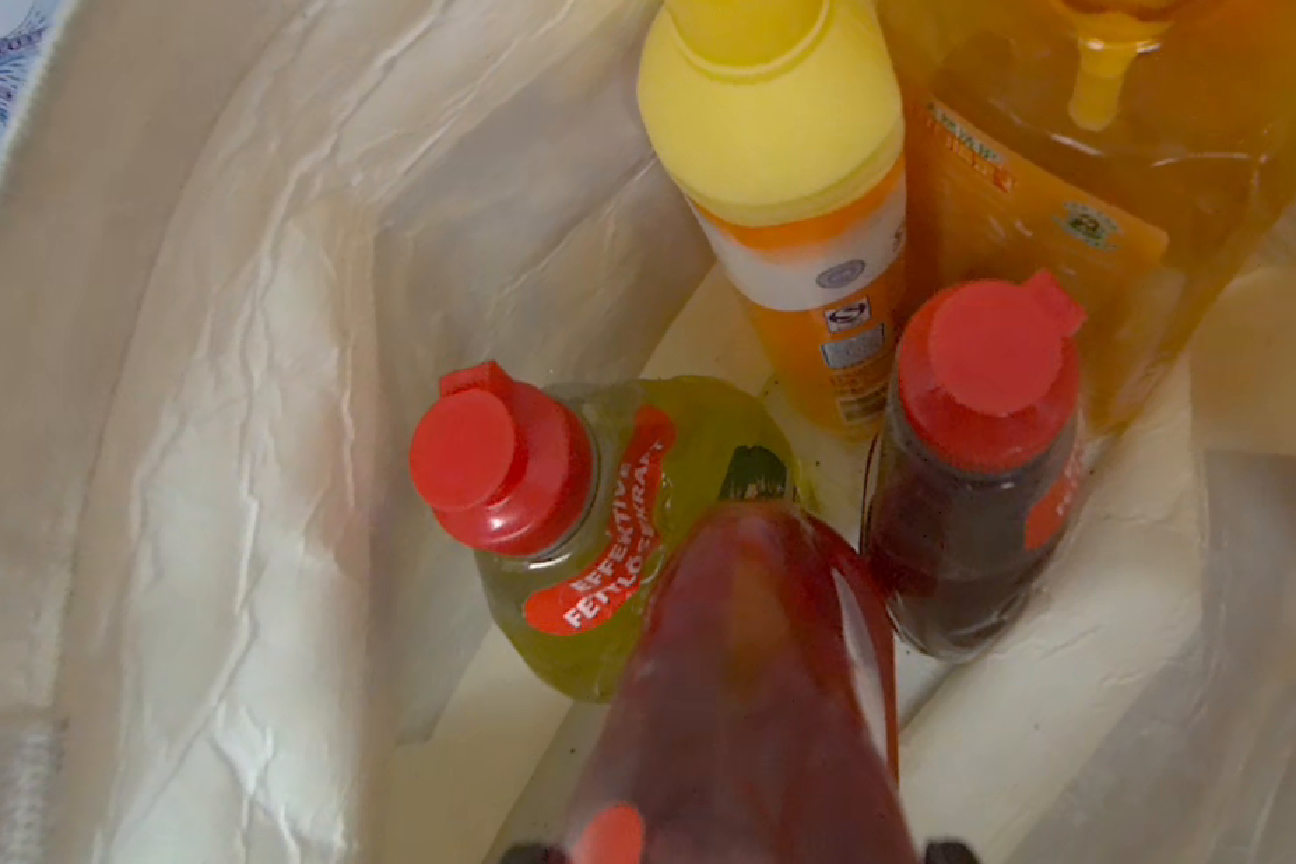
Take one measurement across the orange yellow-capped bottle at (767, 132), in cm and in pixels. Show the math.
Physical size ~ 4.5 cm
Edges: (664, 165), (898, 91)
Size in pixels = sqrt((898 - 664)**2 + (165 - 91)**2) = 245 px
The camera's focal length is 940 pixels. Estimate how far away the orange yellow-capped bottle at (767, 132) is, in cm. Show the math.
Distance from the camera = focal length * physical size / size in pixels = 940 * 4.5 / 245 = 17.3 cm
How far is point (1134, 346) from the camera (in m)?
0.232
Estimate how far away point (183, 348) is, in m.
0.146
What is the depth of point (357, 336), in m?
0.171
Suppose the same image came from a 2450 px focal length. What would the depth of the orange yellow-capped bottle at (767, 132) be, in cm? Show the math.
Distance from the camera = focal length * physical size / size in pixels = 2450 * 4.5 / 245 = 45.0 cm
